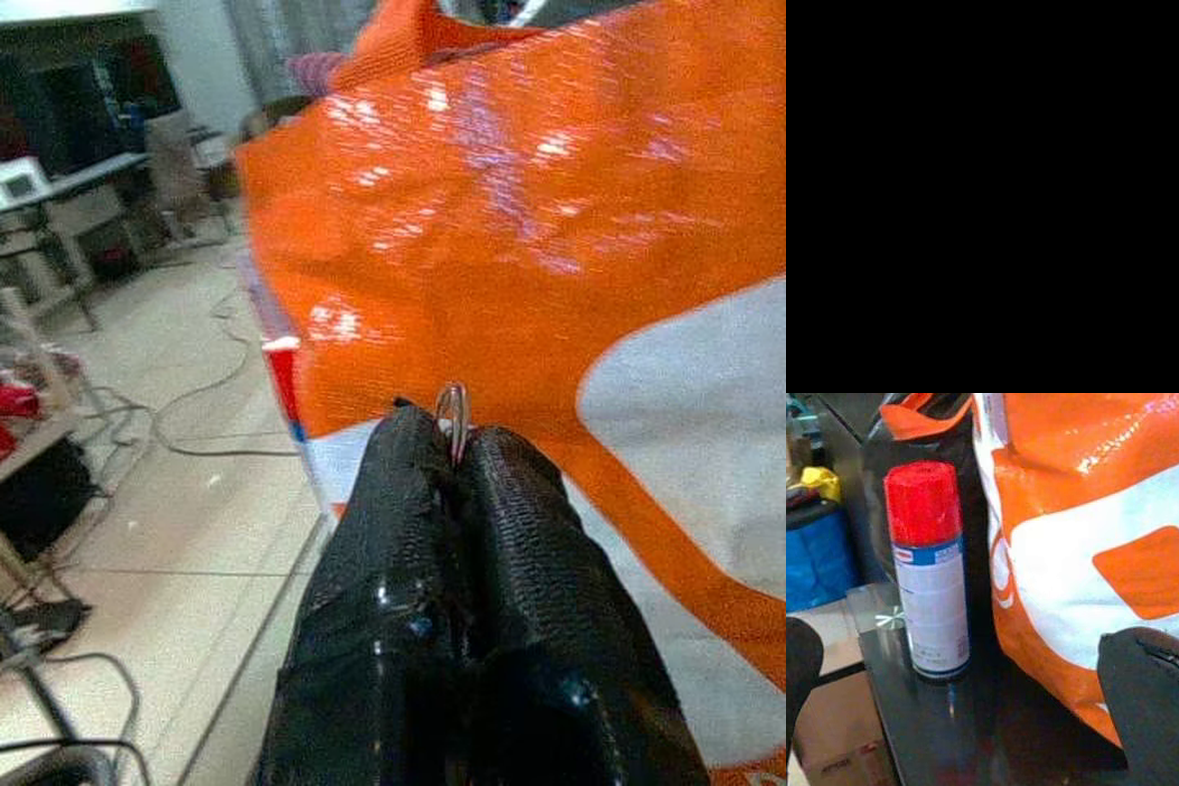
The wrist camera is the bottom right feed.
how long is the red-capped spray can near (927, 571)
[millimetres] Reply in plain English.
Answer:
The length of the red-capped spray can near (927, 571) is about 197 mm.
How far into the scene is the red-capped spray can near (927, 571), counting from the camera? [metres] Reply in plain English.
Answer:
The z-distance from the camera to the red-capped spray can near (927, 571) is 0.372 m.
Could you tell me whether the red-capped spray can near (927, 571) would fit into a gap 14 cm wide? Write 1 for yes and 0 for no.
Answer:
1
